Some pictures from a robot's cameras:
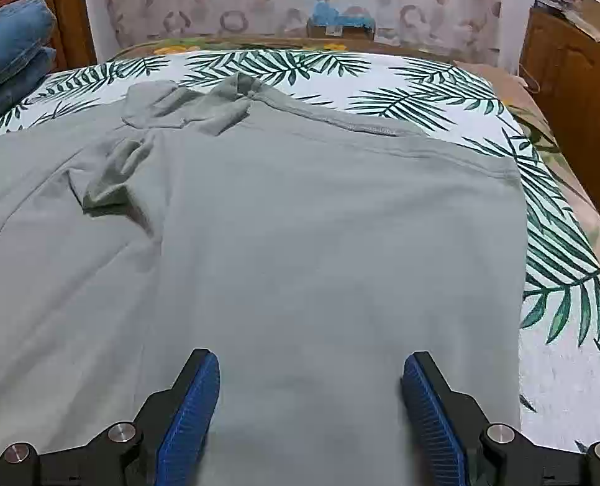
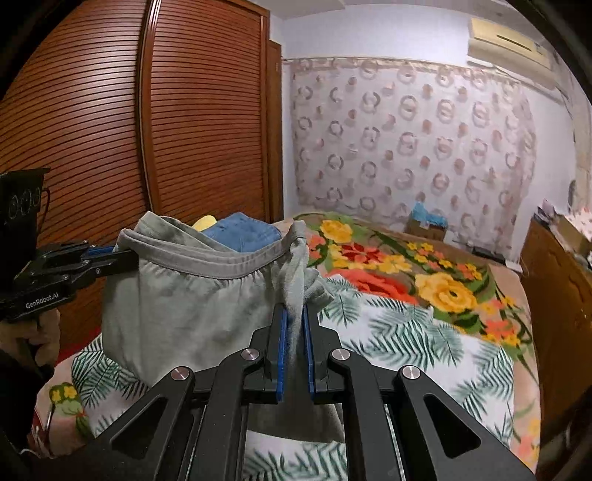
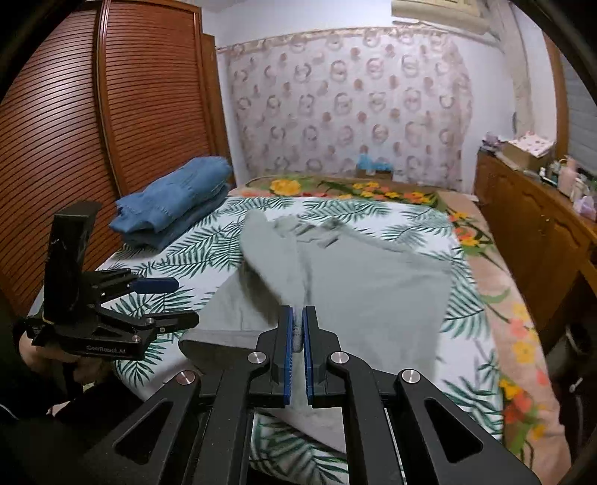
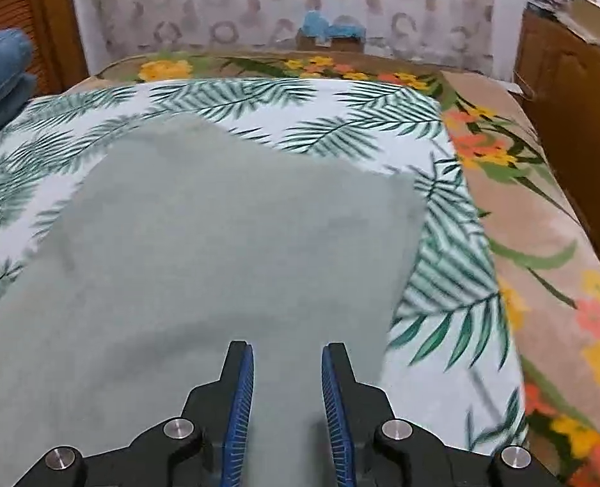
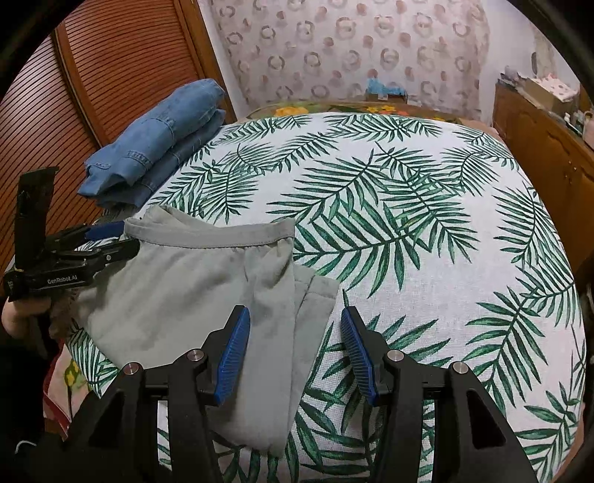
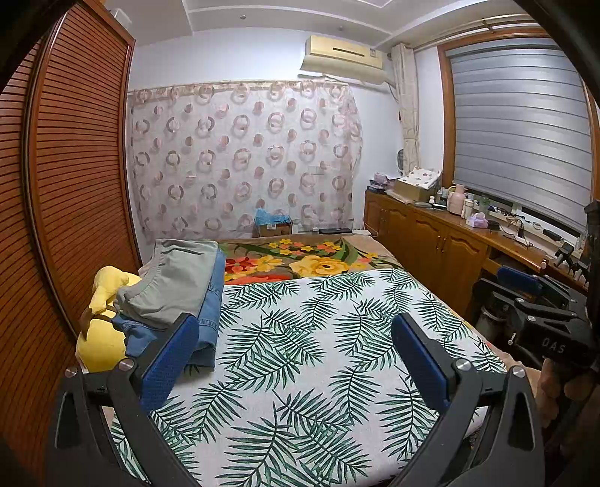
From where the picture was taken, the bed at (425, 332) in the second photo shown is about 333 mm away.
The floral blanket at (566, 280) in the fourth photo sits 532 mm from the camera.
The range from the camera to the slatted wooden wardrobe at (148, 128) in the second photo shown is 607 mm.
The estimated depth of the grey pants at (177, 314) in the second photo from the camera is 165 mm.
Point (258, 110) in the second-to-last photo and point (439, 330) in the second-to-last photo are 1469 mm apart.
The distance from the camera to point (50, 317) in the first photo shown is 119 mm.
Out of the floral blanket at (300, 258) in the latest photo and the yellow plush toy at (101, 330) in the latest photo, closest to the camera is the yellow plush toy.
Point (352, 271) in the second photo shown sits 959 mm from the camera.
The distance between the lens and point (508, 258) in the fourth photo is 567 mm.
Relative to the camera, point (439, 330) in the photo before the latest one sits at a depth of 121 mm.
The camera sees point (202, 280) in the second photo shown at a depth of 181 mm.
